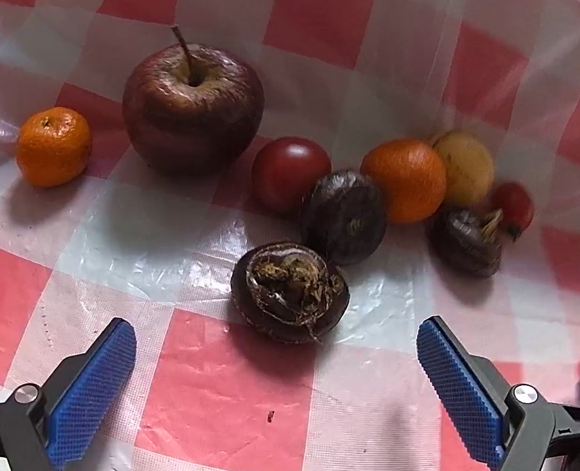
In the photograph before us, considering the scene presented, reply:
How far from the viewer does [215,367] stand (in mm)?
116

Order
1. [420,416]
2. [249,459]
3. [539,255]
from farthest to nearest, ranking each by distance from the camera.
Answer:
[539,255], [420,416], [249,459]

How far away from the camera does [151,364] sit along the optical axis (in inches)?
4.36

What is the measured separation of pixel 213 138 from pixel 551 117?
23.2cm

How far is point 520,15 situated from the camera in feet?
0.495

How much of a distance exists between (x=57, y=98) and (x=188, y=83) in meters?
0.100

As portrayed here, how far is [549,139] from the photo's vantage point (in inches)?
7.55

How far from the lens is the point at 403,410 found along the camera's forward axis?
119 mm

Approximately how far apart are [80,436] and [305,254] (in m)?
0.098

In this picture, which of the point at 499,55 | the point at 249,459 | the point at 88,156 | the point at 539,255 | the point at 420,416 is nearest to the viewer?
the point at 249,459

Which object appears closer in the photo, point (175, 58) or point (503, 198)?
point (175, 58)

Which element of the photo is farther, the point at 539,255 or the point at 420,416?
the point at 539,255

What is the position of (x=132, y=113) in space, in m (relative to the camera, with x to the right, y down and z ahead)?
(-0.067, -0.052, 0.129)

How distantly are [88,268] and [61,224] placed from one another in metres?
0.030

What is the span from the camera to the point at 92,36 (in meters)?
0.164

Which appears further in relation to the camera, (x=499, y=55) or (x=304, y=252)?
(x=499, y=55)

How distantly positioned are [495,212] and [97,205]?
0.676 ft

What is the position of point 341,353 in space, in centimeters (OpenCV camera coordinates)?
(2.1, 4.7, 13.0)

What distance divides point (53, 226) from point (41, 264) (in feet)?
0.071

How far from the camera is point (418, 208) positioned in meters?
0.158

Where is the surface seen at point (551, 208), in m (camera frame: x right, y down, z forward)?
(0.207, -0.020, 0.212)

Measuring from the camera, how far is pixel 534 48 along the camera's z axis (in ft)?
0.530

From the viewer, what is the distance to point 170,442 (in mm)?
95
